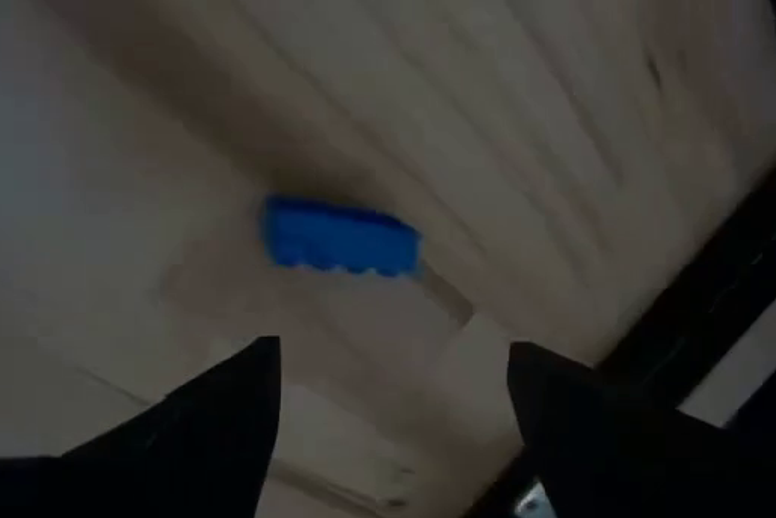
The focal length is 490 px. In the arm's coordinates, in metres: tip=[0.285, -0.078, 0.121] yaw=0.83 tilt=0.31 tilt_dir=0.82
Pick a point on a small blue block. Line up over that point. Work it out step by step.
Small blue block: pixel (323, 234)
Going straight down, the gripper lands at: (305, 235)
Gap right in the image: about 0.008 m
Gap up in the image: about -0.001 m
Image right, in the arm's axes = (cos(yaw), sin(yaw)) = (cos(0.83), sin(0.83)) = (0.675, 0.738)
Image up, in the arm's axes = (-sin(yaw), cos(yaw)) = (-0.738, 0.675)
Move = gap right * image right + gap up * image up = 0.008 * (0.675, 0.738) + (-0.001) * (-0.738, 0.675) = (0.006, 0.005) m
New position = tip + move = (0.285, -0.078) + (0.006, 0.005) = (0.291, -0.073) m
Distance to move = sqrt(0.006^2 + 0.005^2) = 0.008 m
Already lined up (within 0.02 m)? 0.008 < 0.02, so yes
